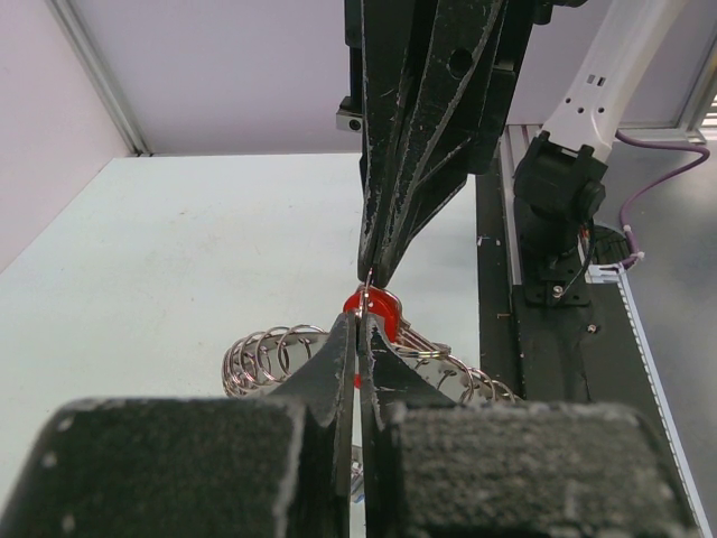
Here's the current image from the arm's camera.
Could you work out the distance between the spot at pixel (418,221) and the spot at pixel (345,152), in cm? 62.7 centimetres
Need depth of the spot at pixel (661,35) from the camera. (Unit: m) 0.403 metres
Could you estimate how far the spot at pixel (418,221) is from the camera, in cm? 19.1 centimetres
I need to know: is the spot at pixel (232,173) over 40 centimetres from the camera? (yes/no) yes
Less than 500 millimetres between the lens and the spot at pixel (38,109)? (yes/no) no
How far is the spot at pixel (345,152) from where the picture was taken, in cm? 78.5 centimetres
